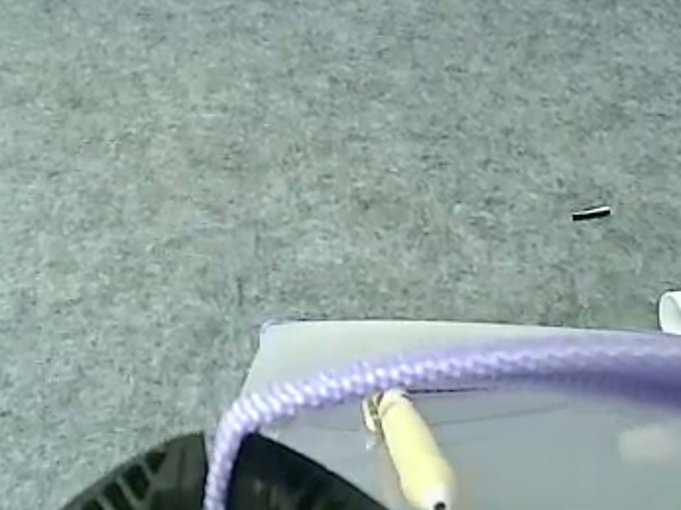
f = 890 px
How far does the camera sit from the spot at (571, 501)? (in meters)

0.248 m or so.

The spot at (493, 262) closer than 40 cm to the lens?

yes

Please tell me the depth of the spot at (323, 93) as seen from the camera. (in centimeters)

Roughly 29.8 cm.

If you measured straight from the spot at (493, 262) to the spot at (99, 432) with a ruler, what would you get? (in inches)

That's roughly 5.3 in.

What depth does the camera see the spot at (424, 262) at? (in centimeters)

Somewhere near 28.9 cm.

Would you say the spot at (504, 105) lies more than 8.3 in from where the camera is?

yes

